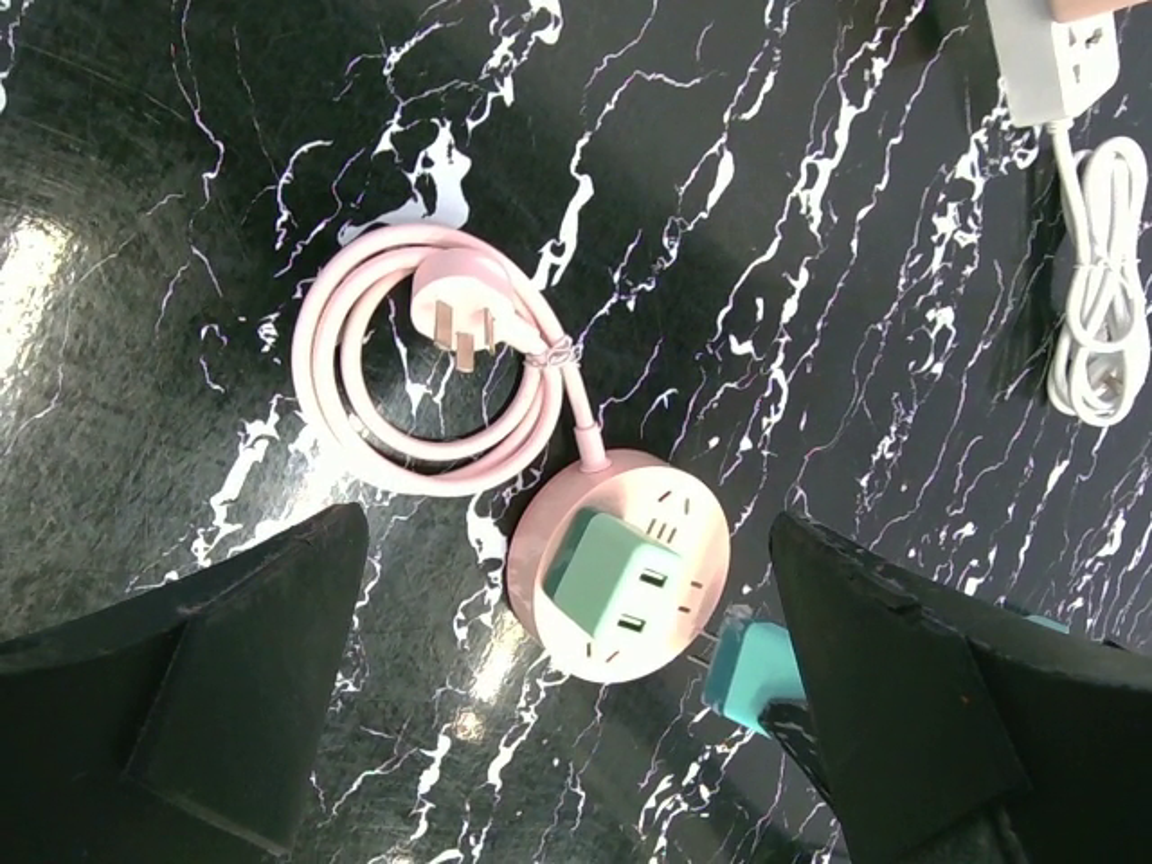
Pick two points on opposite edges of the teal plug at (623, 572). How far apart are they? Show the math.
Real span: about 4.3 cm
Endpoints: (587, 635), (645, 535)
Span in the image = sqrt((645 - 587)^2 + (635 - 535)^2) = 116 px
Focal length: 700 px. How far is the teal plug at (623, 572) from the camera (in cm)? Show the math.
Depth = focal length * real span / span in the image = 700 * 4.3 / 116 = 25.9 cm
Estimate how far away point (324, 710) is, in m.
0.13
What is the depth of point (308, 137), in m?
0.23
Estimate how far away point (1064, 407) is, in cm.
47.0
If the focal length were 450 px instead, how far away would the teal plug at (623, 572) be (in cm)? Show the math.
Depth = focal length * real span / span in the image = 450 * 4.3 / 116 = 16.7 cm
